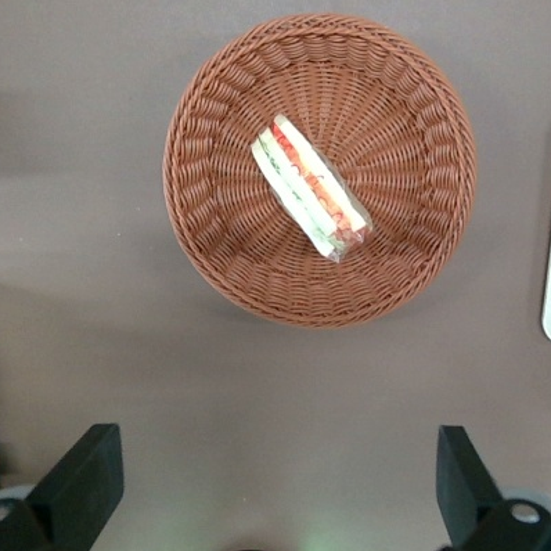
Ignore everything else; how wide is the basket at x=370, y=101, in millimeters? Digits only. 291
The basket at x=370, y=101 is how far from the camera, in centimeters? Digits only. 52.4
